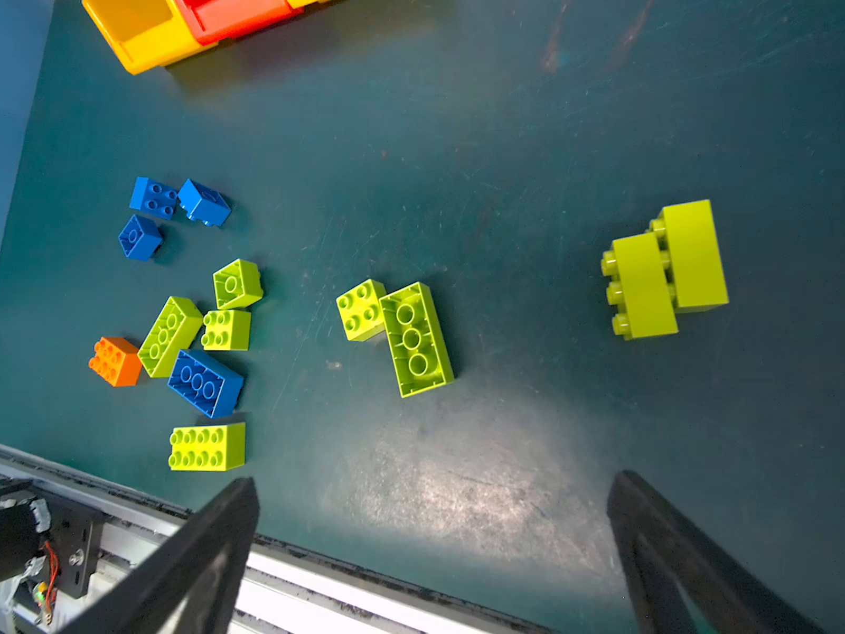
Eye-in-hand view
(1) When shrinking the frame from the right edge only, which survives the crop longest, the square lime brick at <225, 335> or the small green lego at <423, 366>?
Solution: The square lime brick.
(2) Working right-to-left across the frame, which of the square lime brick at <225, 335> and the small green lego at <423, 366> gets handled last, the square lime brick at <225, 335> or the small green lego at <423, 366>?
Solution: The square lime brick.
